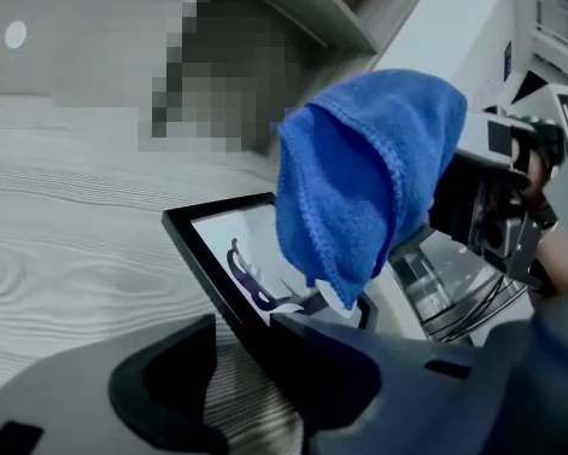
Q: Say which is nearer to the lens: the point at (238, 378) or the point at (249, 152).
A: the point at (238, 378)
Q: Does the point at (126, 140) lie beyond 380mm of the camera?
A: no
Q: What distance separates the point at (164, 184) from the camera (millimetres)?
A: 157mm
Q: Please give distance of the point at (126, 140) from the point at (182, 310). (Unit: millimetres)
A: 228mm
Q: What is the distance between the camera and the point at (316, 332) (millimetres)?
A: 70mm
